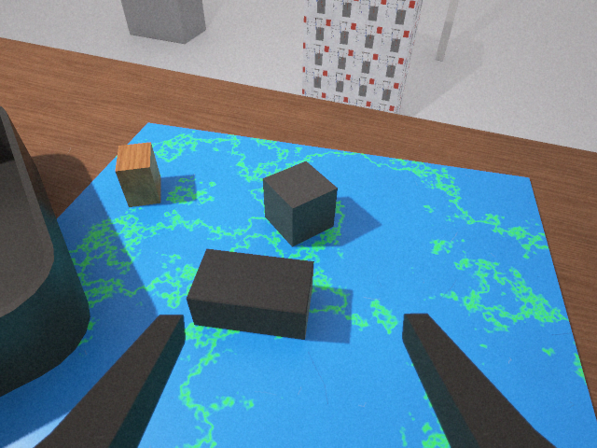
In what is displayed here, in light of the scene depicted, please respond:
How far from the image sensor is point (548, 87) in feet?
7.613

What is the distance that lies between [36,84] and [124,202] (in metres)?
0.321

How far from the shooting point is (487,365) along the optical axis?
0.930ft

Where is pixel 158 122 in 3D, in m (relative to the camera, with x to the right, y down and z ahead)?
(-0.176, -0.127, 0.508)

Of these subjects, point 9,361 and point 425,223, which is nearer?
point 9,361

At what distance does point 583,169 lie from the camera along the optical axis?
45.2cm

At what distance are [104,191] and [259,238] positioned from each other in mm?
173

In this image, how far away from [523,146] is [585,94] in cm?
231.1

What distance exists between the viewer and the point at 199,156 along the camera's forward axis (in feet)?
1.490

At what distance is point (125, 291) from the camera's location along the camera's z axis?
1.060ft

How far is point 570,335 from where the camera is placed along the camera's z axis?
301 millimetres

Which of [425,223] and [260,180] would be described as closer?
[425,223]

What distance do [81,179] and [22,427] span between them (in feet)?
0.831

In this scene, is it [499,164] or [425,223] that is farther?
[499,164]

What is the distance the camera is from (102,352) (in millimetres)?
286

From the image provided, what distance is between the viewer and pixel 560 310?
317 mm

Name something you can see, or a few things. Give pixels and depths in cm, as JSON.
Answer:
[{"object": "block", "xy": [299, 203], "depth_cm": 33.1}, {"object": "box", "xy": [252, 293], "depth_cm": 28.1}]

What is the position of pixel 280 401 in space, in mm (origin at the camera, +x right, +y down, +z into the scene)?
(-12, 116, 264)
